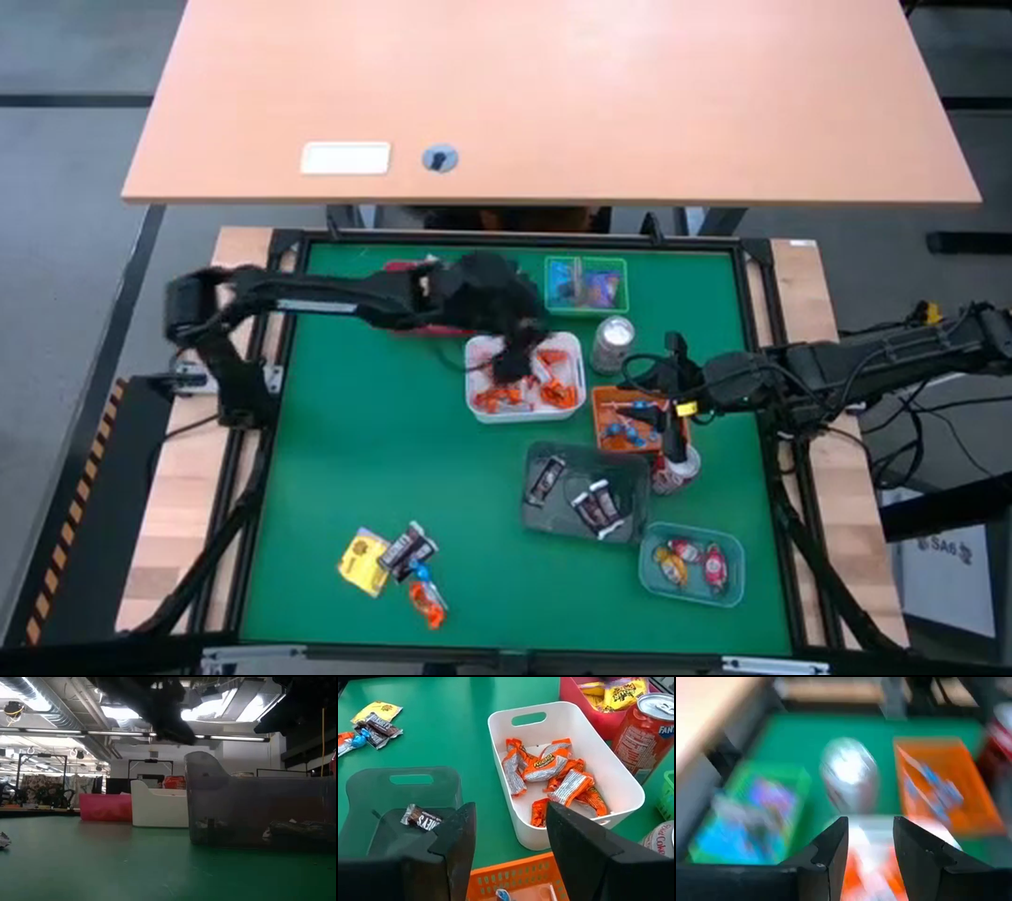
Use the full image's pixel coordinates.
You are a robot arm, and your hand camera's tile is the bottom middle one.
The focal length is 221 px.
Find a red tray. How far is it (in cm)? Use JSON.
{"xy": [579, 694], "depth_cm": 37.9}
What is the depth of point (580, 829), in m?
0.074
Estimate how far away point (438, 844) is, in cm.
6.6
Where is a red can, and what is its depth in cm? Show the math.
Position in the image: (649, 724)
Edges: (626, 712), (671, 748)
Span in pixels = sqrt((671 - 626)^2 + (748 - 712)^2) = 58 px
True span: about 6.6 cm
Depth = focal length * true span / span in pixels = 221 * 6.6 / 58 = 25.1 cm
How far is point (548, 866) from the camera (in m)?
0.224
